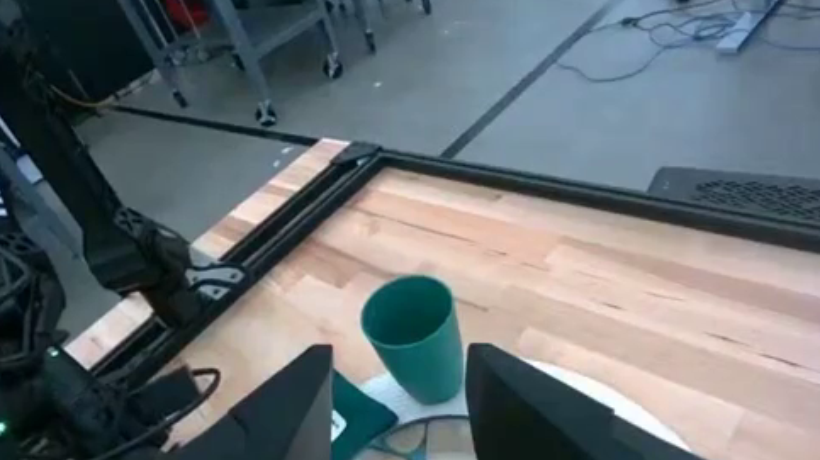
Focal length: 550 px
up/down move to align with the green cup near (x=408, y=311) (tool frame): down: 5.7 inches
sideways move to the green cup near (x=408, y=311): right: 1.8 inches
